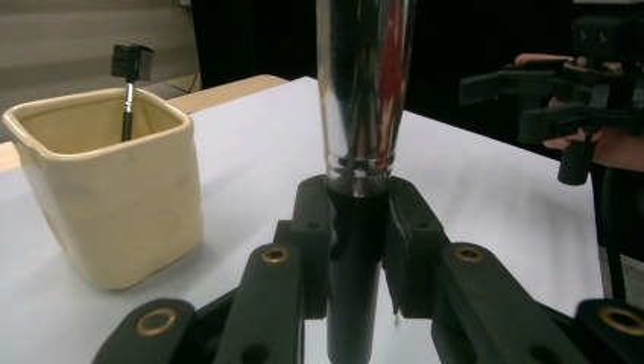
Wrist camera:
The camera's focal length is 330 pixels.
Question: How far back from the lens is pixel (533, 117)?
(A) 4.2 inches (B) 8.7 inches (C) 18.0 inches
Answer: B

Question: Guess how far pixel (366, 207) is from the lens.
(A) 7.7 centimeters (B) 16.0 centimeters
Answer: A

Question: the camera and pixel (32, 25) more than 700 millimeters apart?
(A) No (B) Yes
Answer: B

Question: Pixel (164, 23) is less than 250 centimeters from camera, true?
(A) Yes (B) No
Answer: A

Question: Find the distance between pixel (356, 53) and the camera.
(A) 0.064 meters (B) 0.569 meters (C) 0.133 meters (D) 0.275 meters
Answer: A

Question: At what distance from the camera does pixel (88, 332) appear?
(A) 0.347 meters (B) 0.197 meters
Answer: B

